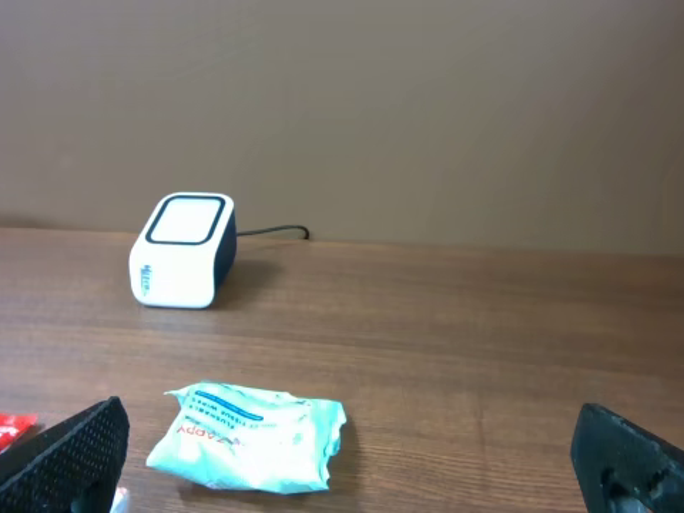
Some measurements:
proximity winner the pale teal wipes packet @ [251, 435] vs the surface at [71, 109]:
pale teal wipes packet @ [251, 435]
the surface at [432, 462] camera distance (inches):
12.1
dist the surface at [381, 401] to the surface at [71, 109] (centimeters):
54.6
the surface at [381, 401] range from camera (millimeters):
360
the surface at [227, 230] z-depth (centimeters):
50.7
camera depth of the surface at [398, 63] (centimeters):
53.0
